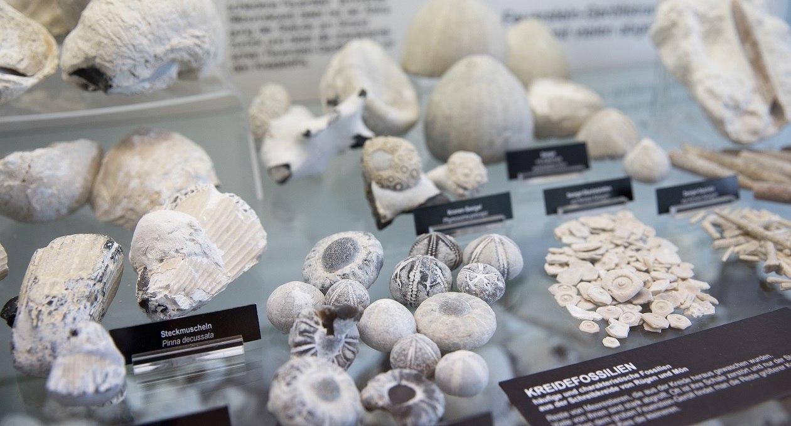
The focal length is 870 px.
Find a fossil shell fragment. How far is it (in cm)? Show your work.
Position in the image: (61, 295)
Edges: (14, 367), (103, 236)
Size in pixels = √((103 - 14)² + (367 - 236)²) = 158 px
Real size ≈ 6.9 cm
Depth = focal length · real size / size in pixels = 870 · 6.9 / 158 = 38.0 cm
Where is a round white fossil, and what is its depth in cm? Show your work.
Position in the image: (146, 174)
Edges: (91, 204), (200, 147)
Size in pixels = √((200 - 91)² + (204 - 147)²) = 123 px
Real size ≈ 6.6 cm
Depth = focal length · real size / size in pixels = 870 · 6.6 / 123 = 46.7 cm
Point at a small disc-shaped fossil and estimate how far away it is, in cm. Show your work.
Position in the image: (419, 280)
Edges: (390, 289), (449, 270)
Size in pixels = √((449 - 390)² + (289 - 270)²) = 62 px
Real size ≈ 3.0 cm
Depth = focal length · real size / size in pixels = 870 · 3.0 / 62 = 42.1 cm
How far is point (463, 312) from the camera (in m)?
0.393
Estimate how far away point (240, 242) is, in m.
0.431
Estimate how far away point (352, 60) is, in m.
0.556
